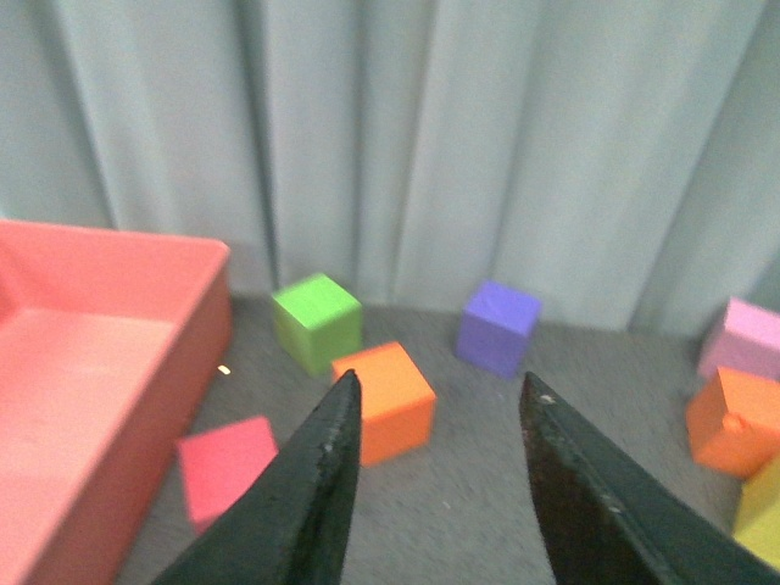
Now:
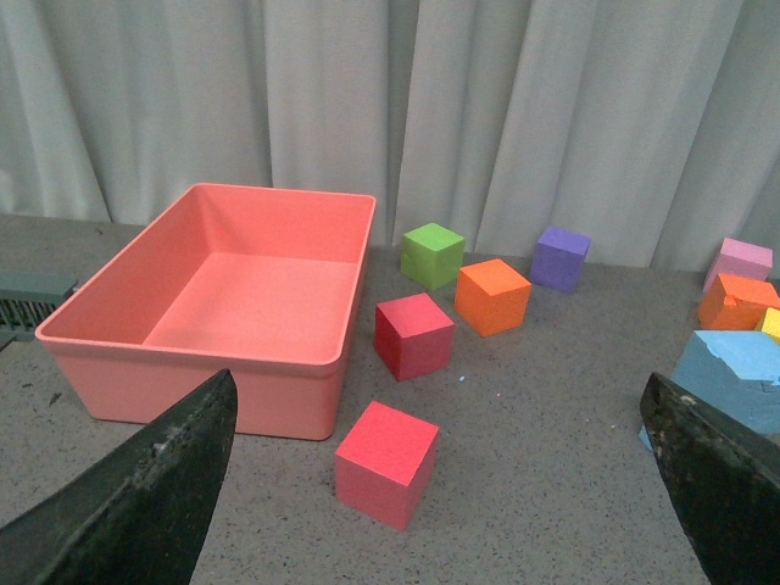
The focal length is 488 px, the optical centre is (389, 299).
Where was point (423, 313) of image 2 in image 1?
[246, 459]
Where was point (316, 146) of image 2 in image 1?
[160, 164]
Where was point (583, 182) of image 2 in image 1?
[535, 218]
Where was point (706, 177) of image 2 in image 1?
[708, 216]
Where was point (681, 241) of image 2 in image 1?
[670, 298]
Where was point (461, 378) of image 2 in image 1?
hidden
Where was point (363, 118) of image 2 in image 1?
[219, 127]
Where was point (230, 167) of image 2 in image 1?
[51, 189]
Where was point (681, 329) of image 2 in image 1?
[660, 447]
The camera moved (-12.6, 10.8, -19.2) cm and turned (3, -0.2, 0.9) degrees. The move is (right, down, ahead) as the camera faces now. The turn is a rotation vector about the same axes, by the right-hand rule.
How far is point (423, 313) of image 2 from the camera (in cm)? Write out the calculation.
Match in image 1: (246, 459)
Lens distortion: small
Corrected for the turn = (246, 459) rotated by (-3, 0.2, -0.9) degrees = (248, 490)
Parallax in y = 490 - 313 = 177 px
Pixels from centre = 490 - 299 = 191 px
Depth = (focal length · move down - pixels from centre · move ahead) / parallax = (488 · 10.8 - 191 · (-19.2)) / 177 = (5270.4 - (-3667.2)) / 177 = 8937.6 / 177 = 50.5 cm
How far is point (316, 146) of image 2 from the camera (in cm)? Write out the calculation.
Match in image 1: (160, 164)
Lens distortion: small
Corrected for the turn = (160, 164) rotated by (-3, 0.2, -0.9) degrees = (163, 195)
Parallax in x = 163 - 316 = -153 px
Pixels from centre = 163 - 389 = -226 px
Depth = (focal length · move right - pixels from centre · move ahead) / parallax = (488 · (-12.6) - (-226) · (-19.2)) / (-153) = (-6148.8 - 4339.2) / (-153) = -10488 / (-153) = 68.5 cm
